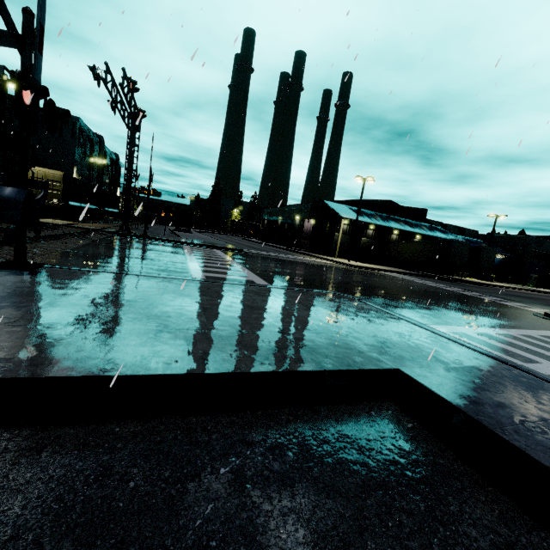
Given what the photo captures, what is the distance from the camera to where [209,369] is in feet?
9.98

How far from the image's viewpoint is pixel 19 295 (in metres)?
4.38

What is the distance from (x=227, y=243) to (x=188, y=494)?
28428mm

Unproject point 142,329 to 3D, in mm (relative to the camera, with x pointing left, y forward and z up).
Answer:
(1847, 3826, -759)

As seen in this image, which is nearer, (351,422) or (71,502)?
(71,502)

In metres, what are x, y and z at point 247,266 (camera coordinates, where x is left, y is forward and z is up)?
(1.50, 14.80, 0.44)

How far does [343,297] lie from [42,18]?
9.92 metres

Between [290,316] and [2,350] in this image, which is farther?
[290,316]

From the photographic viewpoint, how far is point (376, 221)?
1528 inches

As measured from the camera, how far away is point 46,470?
2100 millimetres

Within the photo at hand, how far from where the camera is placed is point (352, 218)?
118 ft

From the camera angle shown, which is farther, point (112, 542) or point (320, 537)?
point (320, 537)

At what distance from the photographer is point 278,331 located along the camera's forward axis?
465 cm

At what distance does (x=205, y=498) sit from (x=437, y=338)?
216 inches

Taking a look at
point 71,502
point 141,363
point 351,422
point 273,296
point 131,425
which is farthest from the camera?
point 273,296

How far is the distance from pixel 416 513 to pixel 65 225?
23973 millimetres

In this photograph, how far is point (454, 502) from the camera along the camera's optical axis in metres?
2.41

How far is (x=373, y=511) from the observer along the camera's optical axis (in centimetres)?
220

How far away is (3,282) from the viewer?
4887 mm

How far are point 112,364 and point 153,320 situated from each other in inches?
55.3

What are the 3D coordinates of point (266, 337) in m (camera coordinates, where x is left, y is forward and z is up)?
(0.13, 4.30, -0.97)

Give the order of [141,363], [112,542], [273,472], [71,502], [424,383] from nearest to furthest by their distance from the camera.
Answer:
[112,542], [71,502], [273,472], [141,363], [424,383]

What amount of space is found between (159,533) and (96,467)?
0.78m
